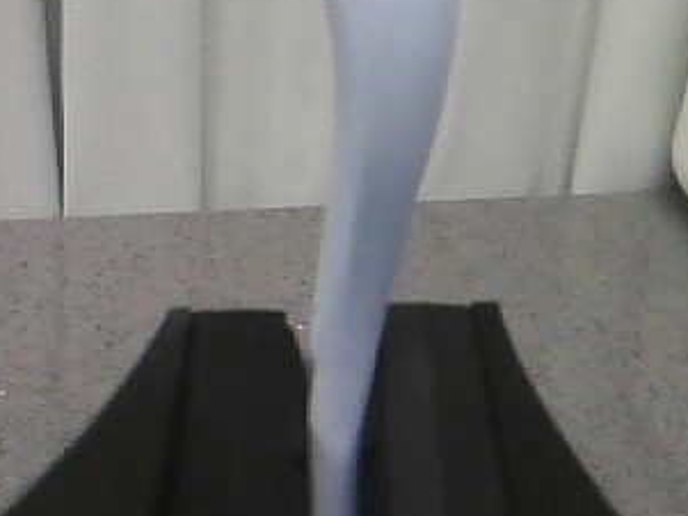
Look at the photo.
checking depth order, the spot at pixel (60, 256) or the spot at pixel (446, 480) nearer the camera? Tell me briefly.
The spot at pixel (446, 480), by the look of it.

Which is further into the scene, the spot at pixel (312, 384) or the spot at pixel (8, 42)? Tell me briefly.
I think the spot at pixel (8, 42).

How far from the camera would you say the spot at pixel (670, 405) is? Tell me briefly.
I'd say 61.8 cm.

